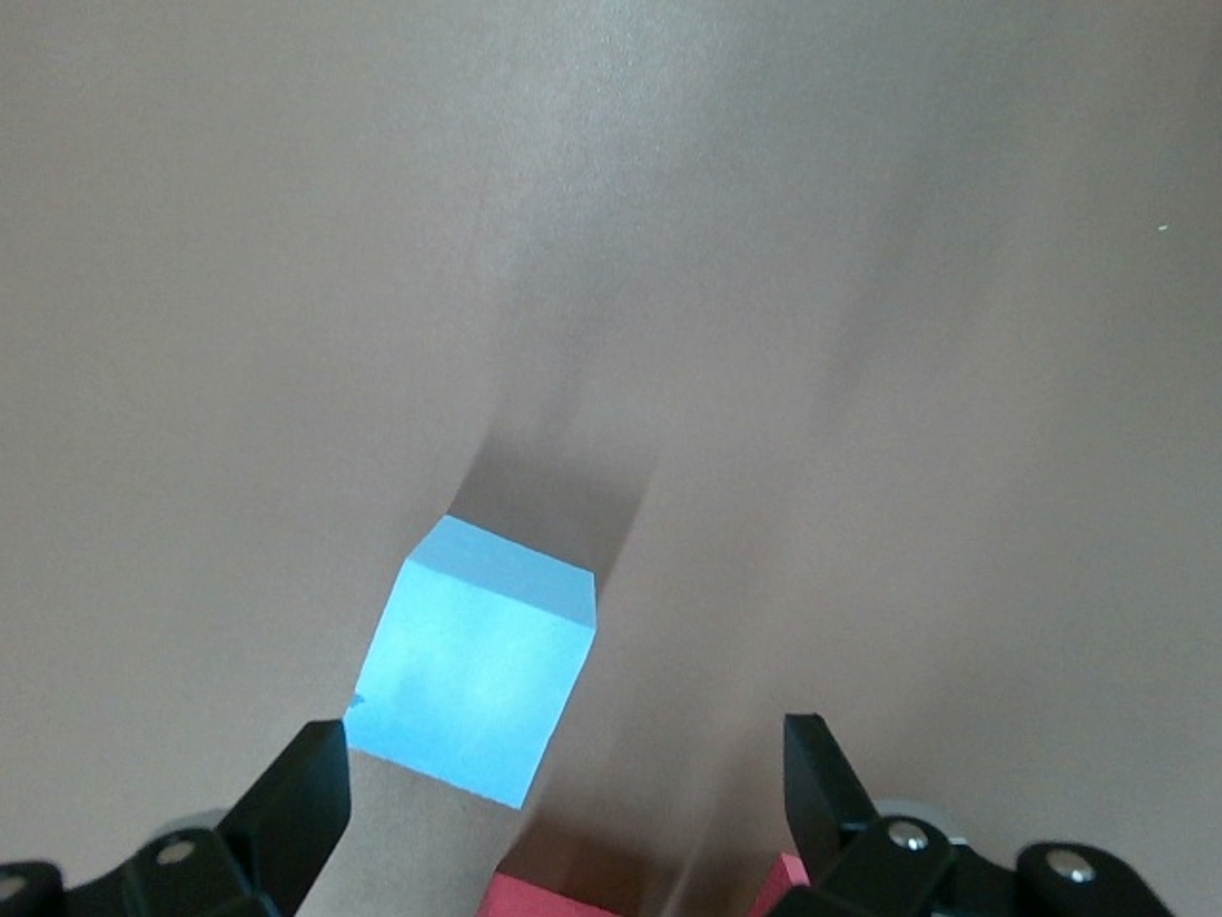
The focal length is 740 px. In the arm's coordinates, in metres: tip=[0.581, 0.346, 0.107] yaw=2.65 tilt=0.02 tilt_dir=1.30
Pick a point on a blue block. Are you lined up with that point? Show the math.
Blue block: pixel (485, 631)
Where the gripper would land: (575, 639)
Gap right in the image ≈ -0.027 m
Gap up in the image ≈ 0.004 m
Image right, in the arm's axes = (cos(yaw), sin(yaw)) = (cos(2.65), sin(2.65)) = (-0.882, 0.472)
Image up, in the arm's axes = (-sin(yaw), cos(yaw)) = (-0.472, -0.882)
Move = gap right × image right + gap up × image up = -0.027 × (-0.882, 0.472) + 0.004 × (-0.472, -0.882) = (0.022, -0.016) m
Goal = tip + move = (0.581, 0.346) + (0.022, -0.016) = (0.603, 0.330) m
Distance to move = √(0.022² + (-0.016)²) = 0.027 m
Lined up (within 0.02 m)? 0.027 ≥ 0.02, so no
